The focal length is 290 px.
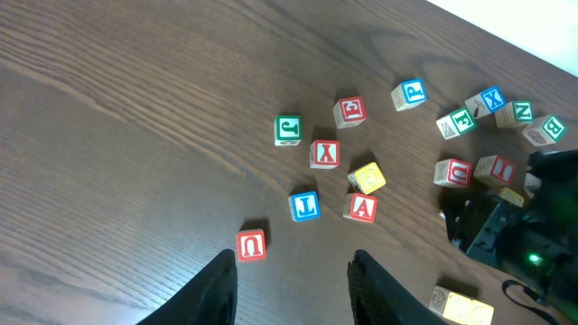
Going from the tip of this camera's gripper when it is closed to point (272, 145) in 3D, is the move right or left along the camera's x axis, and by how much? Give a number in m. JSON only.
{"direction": "left", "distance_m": 0.023}

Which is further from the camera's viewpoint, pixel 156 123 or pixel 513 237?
pixel 156 123

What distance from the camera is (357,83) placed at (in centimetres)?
40.1

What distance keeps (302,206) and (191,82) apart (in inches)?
8.25

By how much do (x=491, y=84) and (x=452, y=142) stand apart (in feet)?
0.38

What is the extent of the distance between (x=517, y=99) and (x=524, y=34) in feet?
0.31

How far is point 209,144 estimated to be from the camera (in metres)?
0.36

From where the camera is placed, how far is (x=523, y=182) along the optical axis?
41.2 cm

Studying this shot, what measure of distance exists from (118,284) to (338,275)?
0.838 feet

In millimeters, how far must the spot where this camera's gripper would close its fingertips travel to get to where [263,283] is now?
279

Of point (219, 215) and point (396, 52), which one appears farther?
point (396, 52)

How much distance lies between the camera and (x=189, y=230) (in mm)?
347

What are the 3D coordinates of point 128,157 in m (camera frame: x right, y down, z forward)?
(-0.195, -0.006, 0.350)

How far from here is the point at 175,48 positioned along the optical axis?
377 mm

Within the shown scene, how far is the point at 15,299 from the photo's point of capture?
12.42 inches

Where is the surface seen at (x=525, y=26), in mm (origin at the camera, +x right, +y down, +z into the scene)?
(333, -194, 413)

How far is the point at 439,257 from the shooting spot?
0.38m

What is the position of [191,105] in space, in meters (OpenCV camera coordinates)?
(-0.125, -0.073, 0.369)

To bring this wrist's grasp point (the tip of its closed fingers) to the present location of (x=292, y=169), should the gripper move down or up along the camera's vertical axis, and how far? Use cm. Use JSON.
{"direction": "up", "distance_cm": 2.6}

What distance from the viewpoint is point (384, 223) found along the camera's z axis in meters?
0.38

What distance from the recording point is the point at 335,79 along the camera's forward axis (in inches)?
15.66

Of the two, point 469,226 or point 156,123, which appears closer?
point 469,226

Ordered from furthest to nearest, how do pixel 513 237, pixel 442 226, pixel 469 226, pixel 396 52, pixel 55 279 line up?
pixel 396 52 → pixel 442 226 → pixel 55 279 → pixel 469 226 → pixel 513 237

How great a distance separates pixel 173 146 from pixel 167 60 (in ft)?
0.37

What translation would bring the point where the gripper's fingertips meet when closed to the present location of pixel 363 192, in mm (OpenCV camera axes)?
(88, 2, 261)

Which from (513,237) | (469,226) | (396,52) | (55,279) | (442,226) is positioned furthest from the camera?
(396,52)

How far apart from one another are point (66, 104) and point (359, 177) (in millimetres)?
364
